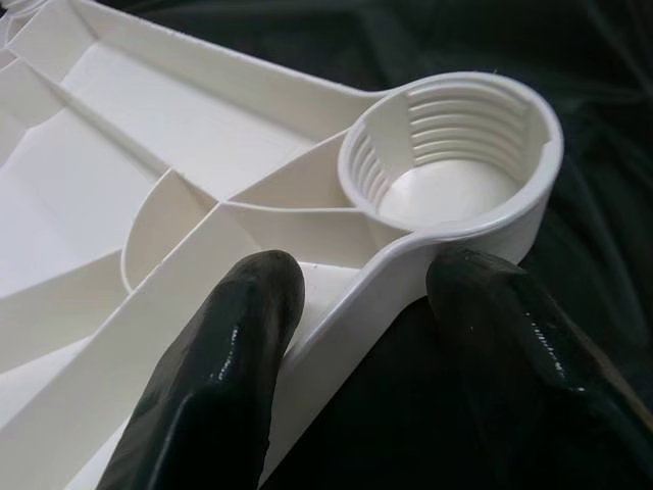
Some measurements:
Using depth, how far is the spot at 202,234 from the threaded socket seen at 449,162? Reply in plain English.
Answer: The Euclidean distance from the spot at 202,234 to the threaded socket seen at 449,162 measures 8.4cm.
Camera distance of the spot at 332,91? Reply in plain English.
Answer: The spot at 332,91 appears at a camera distance of 13.6cm.
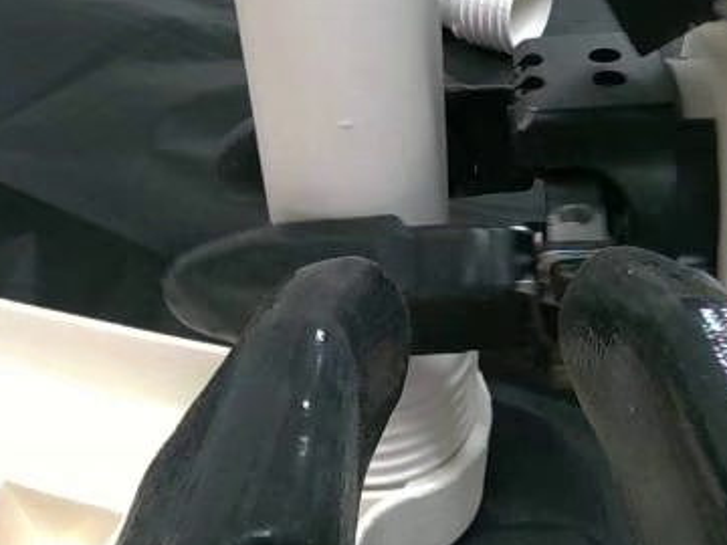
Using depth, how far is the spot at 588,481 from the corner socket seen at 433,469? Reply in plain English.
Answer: The Euclidean distance from the spot at 588,481 to the corner socket seen at 433,469 measures 5.1cm.
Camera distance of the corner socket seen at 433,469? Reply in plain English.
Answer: The corner socket seen at 433,469 appears at a camera distance of 20.4cm.
